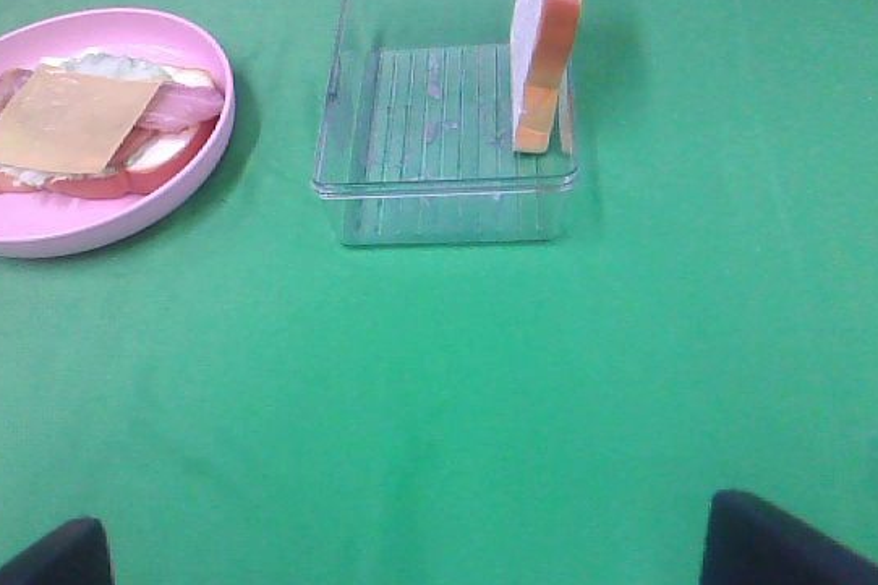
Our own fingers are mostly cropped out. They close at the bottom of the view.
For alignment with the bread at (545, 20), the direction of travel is right.
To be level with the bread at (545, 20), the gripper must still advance 0.316 m.
